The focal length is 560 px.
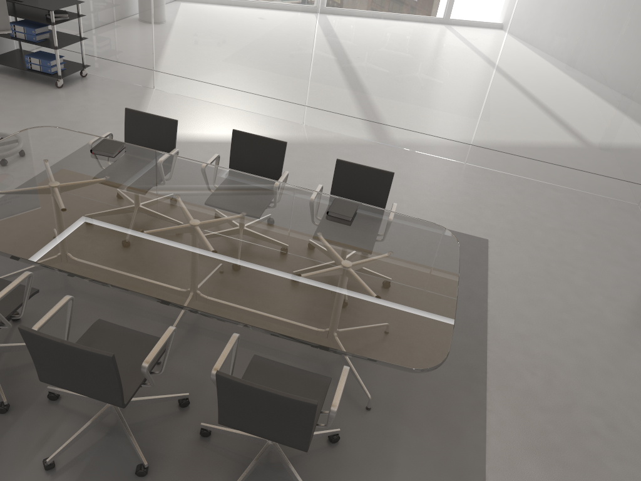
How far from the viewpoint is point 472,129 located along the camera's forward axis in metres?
5.93

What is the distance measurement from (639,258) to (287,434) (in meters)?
4.04

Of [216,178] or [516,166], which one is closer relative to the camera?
[216,178]

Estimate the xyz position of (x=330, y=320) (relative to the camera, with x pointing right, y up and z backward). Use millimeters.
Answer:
(49, -384, -2648)

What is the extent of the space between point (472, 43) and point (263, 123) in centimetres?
238

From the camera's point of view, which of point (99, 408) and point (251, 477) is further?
point (99, 408)

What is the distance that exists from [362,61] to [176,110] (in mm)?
2127

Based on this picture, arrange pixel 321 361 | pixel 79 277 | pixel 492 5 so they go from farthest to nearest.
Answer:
pixel 492 5 → pixel 321 361 → pixel 79 277

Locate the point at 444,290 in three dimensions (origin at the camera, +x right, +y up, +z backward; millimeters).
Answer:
(666, -267, -2974)

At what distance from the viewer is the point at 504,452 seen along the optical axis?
3.04 m

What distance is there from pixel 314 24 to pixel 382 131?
1347 mm

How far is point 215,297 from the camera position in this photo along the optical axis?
2669 millimetres

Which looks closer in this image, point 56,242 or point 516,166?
point 56,242

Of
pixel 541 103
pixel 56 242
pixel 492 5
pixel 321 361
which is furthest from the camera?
pixel 541 103

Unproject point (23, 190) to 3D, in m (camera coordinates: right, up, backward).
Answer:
(-1.71, 0.29, -3.19)

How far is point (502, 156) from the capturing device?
5994 millimetres

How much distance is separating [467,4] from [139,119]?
3.29 metres

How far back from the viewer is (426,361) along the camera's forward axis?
8.25 ft

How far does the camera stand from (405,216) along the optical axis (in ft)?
11.7

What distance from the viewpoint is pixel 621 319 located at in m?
4.20

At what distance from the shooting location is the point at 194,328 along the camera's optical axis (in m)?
3.48

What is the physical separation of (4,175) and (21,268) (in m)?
0.72

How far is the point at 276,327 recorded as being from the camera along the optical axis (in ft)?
8.40
